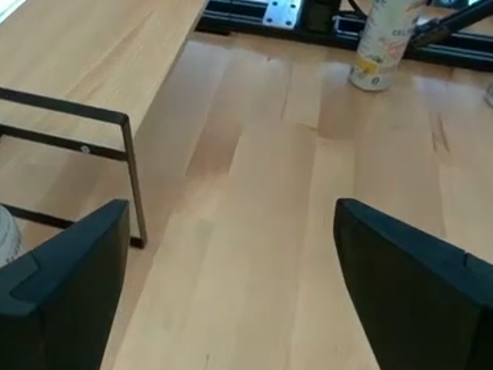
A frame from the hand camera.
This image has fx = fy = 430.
sideways offset the black post at x=136, y=185 vs gripper
(A) 2.2 in right
(B) 2.2 in left
B
What's the forward offset of the black post at x=136, y=185 from the fingertips along the tool axis?
(A) 9.0 in
(B) 16.9 in
A
